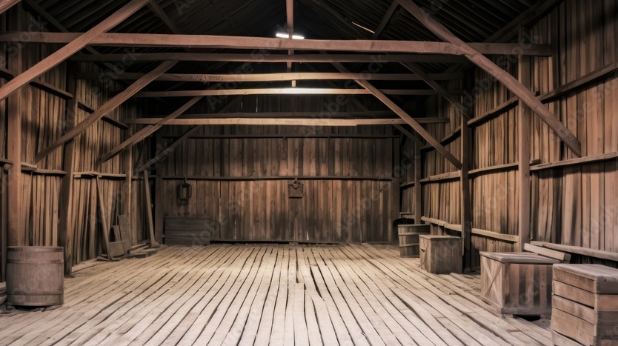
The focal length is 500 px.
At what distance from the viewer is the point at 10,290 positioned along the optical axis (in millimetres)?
6037

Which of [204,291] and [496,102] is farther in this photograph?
[496,102]

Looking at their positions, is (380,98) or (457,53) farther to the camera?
(380,98)

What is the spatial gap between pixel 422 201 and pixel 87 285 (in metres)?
9.32

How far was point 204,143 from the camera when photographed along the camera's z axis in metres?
15.7

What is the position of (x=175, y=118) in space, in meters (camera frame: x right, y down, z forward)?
(-3.62, -1.46, 13.36)

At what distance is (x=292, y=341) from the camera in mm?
4918

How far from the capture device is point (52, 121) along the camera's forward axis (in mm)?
8864

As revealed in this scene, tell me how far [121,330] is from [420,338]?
10.3 ft

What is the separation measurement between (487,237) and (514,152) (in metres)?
1.83

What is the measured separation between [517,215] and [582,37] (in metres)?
2.82

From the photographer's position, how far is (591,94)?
19.3 feet

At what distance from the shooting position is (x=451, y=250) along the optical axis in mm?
9524

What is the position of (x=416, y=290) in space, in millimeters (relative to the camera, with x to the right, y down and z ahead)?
(1659, 1829, 7772)

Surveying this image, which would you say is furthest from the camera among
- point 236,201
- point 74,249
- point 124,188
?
point 236,201

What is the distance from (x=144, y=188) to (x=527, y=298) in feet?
38.0

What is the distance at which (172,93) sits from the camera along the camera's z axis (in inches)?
468

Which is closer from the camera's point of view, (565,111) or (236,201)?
(565,111)

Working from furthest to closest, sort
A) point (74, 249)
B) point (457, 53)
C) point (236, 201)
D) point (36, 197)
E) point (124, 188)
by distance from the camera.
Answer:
point (236, 201)
point (124, 188)
point (74, 249)
point (36, 197)
point (457, 53)

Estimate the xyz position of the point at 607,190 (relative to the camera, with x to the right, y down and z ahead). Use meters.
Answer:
(3.23, 0.19, 5.48)

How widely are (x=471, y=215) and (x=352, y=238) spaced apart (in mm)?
5970

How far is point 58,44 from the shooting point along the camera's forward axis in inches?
355

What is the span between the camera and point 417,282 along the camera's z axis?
8525 millimetres
